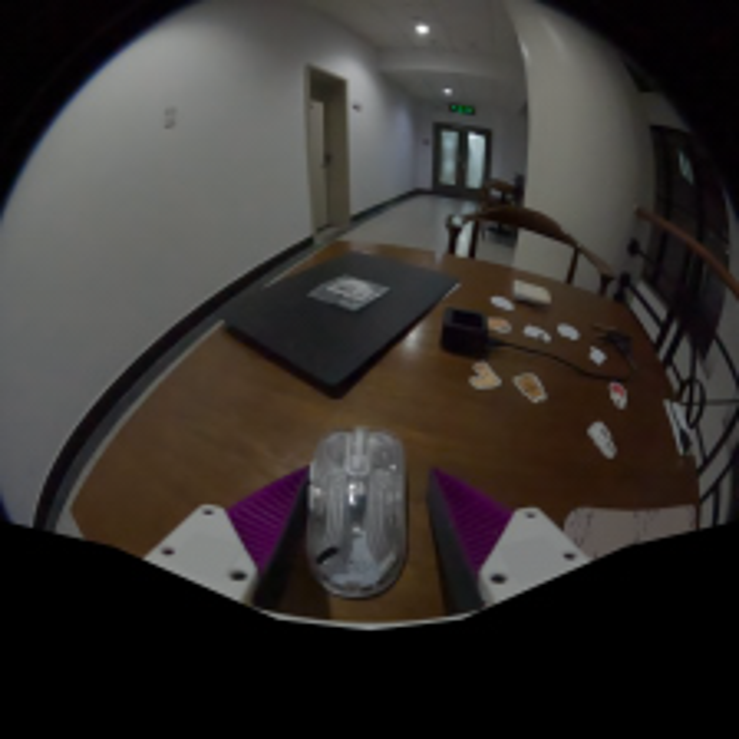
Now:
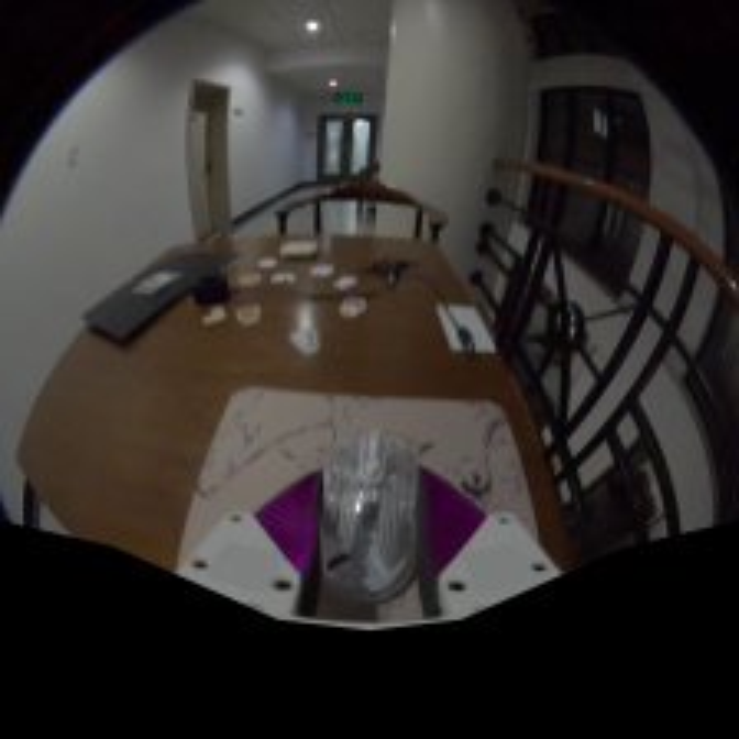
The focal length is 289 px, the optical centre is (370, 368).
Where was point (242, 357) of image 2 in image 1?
[555, 459]
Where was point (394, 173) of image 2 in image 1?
[541, 201]
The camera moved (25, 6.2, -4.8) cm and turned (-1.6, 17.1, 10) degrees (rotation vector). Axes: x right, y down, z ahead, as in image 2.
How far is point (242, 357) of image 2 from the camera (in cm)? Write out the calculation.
Same point in image 1: (555, 459)
Lens distortion: too large to triangulate
Depth by eye ≈ 30.1 cm
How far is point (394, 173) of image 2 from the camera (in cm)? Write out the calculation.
Same point in image 1: (541, 201)
Lens distortion: too large to triangulate
Depth by eye ≈ 138.6 cm
